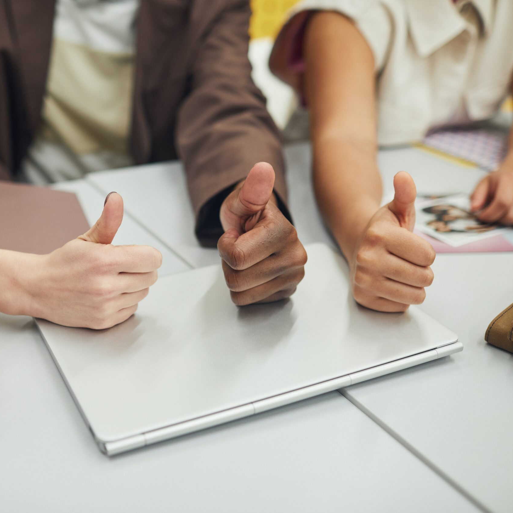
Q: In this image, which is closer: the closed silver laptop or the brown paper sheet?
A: the closed silver laptop
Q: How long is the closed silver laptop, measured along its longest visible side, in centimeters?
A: 29.7 cm
